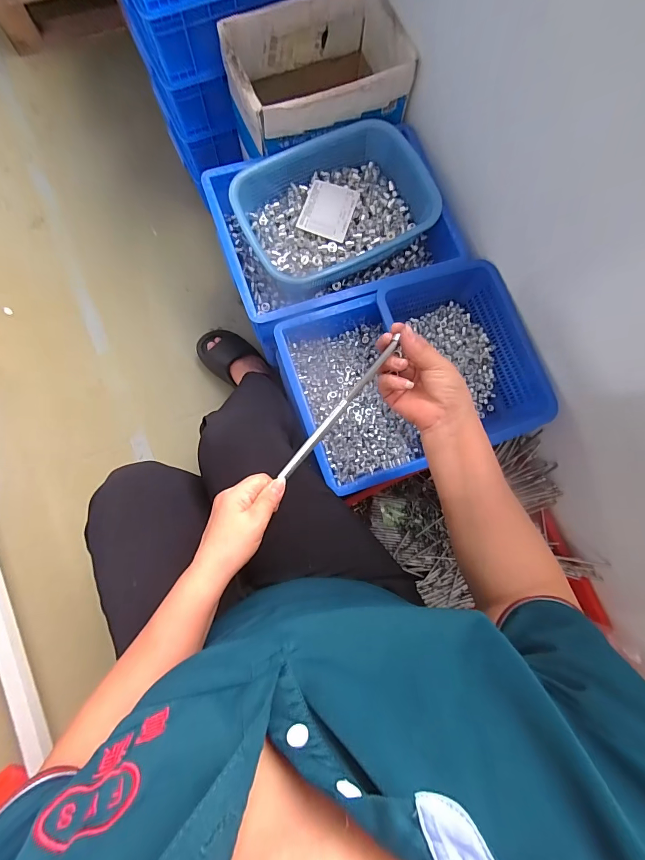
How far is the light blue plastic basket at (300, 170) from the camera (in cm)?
67.9
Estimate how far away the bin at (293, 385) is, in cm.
65.2
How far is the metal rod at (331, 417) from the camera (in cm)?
40.6
